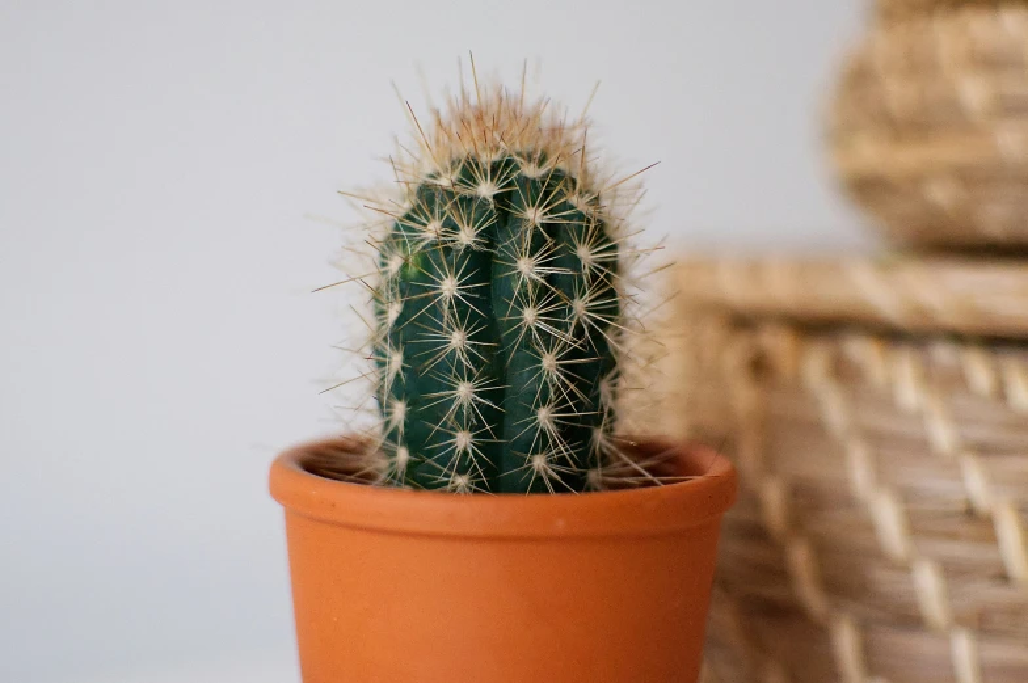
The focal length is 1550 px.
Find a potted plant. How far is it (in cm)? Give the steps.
Position in the image: (501, 435)
Endpoints: (496, 682), (501, 89)
Apparent size = sqrt((501 - 496)**2 + (682 - 89)**2) = 593 px
True size ~ 11.1 cm
Depth = focal length * true size / apparent size = 1550 * 11.1 / 593 = 29.0 cm
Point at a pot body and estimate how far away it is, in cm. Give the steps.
Position in the image: (504, 578)
Endpoints: (295, 582), (712, 578)
Apparent size = sqrt((712 - 295)**2 + (582 - 578)**2) = 417 px
True size ~ 7.5 cm
Depth = focal length * true size / apparent size = 1550 * 7.5 / 417 = 27.9 cm
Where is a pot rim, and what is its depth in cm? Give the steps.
Position in the image: (510, 509)
Endpoints: (274, 497), (731, 505)
Apparent size = sqrt((731 - 274)**2 + (505 - 497)**2) = 457 px
True size ~ 8.2 cm
Depth = focal length * true size / apparent size = 1550 * 8.2 / 457 = 27.8 cm
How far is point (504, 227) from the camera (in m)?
0.29
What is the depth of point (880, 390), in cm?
33.4
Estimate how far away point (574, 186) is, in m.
0.31
